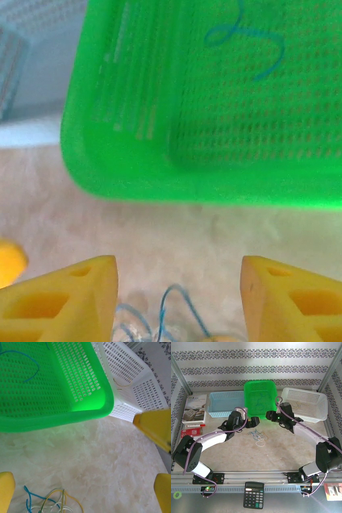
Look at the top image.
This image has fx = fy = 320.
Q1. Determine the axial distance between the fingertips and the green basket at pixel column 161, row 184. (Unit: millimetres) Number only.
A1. 89

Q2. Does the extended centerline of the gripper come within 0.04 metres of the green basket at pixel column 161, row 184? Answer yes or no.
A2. Yes.

